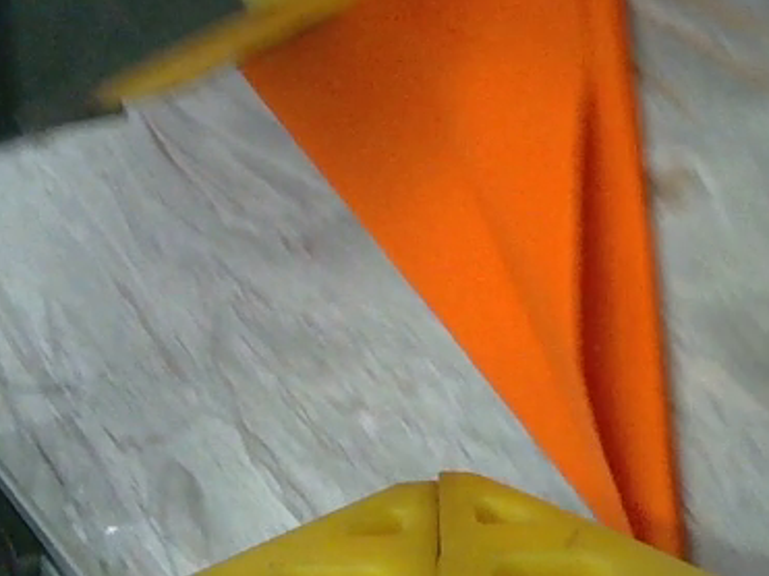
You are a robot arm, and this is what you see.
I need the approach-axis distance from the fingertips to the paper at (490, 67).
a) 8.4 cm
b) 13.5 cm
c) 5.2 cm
c)
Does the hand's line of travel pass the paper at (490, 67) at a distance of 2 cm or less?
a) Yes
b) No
b)
